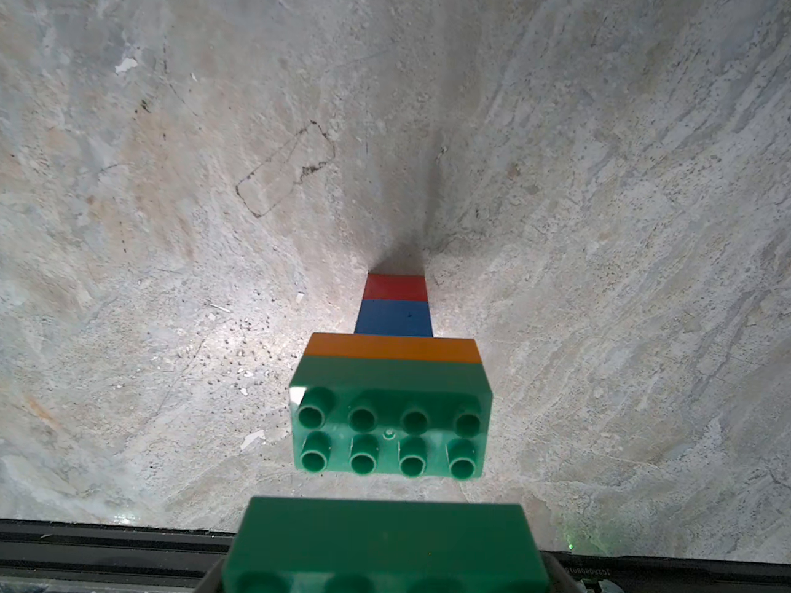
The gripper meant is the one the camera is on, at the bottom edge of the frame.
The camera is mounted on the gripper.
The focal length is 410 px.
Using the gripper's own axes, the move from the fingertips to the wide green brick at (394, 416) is 0.004 m to the right, 0.011 m up and 0.044 m forward.
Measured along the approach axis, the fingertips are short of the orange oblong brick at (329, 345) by 0.072 m.
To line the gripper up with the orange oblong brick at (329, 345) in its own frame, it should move 0.019 m to the left and 0.020 m up.
